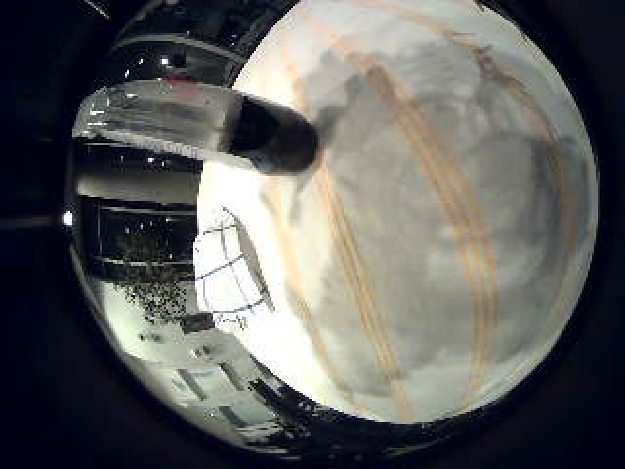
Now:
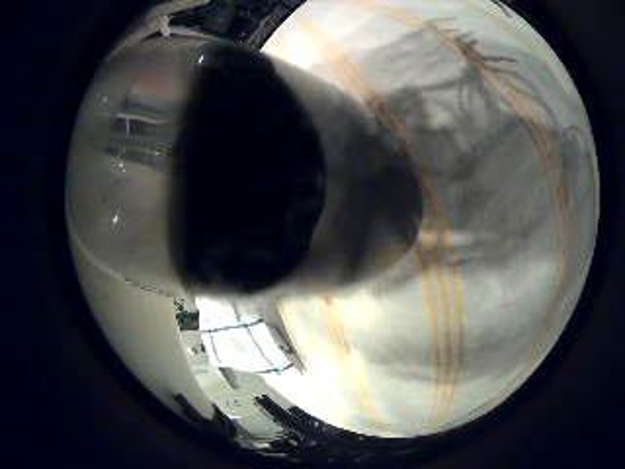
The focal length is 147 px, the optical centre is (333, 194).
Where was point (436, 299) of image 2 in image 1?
[327, 205]
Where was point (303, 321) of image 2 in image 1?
[270, 252]
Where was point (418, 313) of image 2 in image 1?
[320, 217]
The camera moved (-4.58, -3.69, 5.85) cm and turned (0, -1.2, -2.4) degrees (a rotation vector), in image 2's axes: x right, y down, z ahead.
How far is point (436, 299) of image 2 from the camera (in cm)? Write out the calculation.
Same point in image 1: (327, 205)
Lens distortion: too large to triangulate
Depth by eye ~ 4.5 cm
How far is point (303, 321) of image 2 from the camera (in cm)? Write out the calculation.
Same point in image 1: (270, 252)
Lens distortion: too large to triangulate
Depth by eye ~ 8.9 cm
